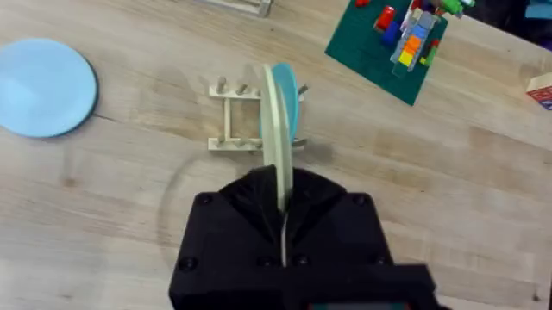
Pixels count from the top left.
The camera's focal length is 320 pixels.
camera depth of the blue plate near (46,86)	36 centimeters.
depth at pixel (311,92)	45 centimeters.
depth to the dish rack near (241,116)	42 centimeters.
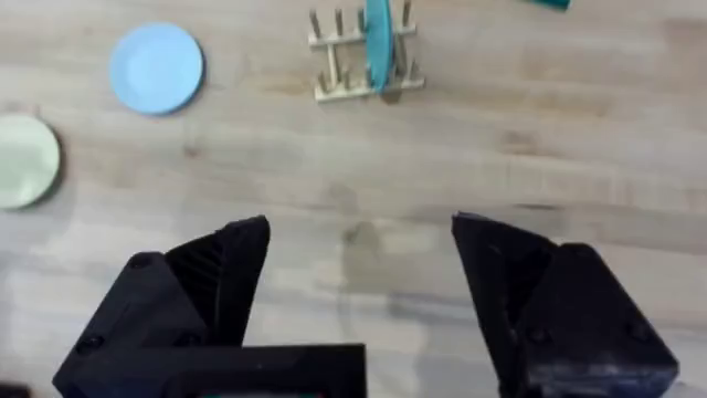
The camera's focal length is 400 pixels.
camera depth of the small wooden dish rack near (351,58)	48 centimeters.
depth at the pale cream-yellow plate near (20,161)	49 centimeters.
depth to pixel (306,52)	49 centimeters.
